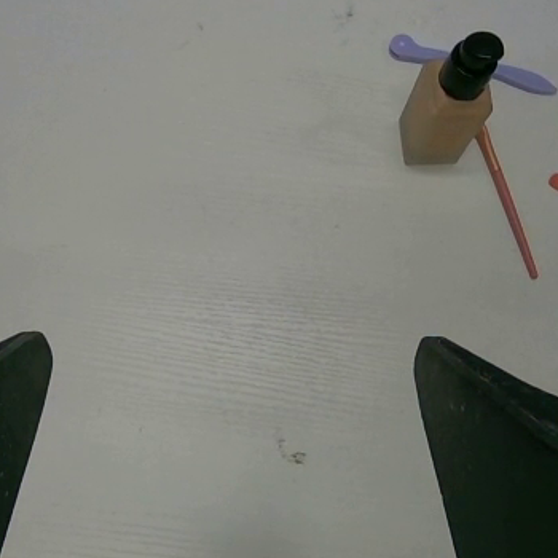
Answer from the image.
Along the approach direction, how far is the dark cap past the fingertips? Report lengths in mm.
171
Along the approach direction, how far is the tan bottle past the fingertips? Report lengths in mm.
176
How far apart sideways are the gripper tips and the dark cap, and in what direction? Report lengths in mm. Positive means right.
+102
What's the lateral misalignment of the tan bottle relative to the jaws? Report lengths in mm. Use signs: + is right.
+100
